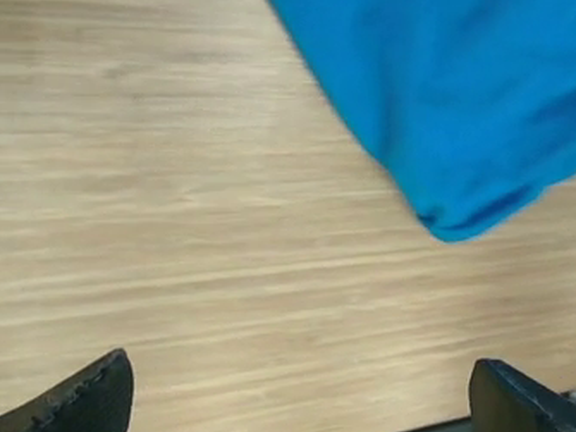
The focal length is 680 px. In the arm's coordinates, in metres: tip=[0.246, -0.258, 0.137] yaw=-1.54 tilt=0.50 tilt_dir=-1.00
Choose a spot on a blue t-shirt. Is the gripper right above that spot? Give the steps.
Blue t-shirt: pixel (545, 26)
Where the gripper would land: (159, 150)
Offset right in the image ≈ 0.142 m
Offset up in the image ≈ 0.035 m
Image right, in the arm's axes = (cos(yaw), sin(yaw)) = (cos(-1.54), sin(-1.54)) = (0.031, -1.000)
Image up, in the arm's axes = (-sin(yaw), cos(yaw)) = (1.000, 0.031)
Move = offset right × image right + offset up × image up = 0.142 × (0.031, -1.000) + 0.035 × (1.000, 0.031) = (0.039, -0.141) m
Goal = tip + move = (0.246, -0.258) + (0.039, -0.141) = (0.285, -0.399) m
Distance to move = √(0.039² + (-0.141)²) = 0.146 m
Lined up (within 0.02 m)? 0.146 ≥ 0.02, so no
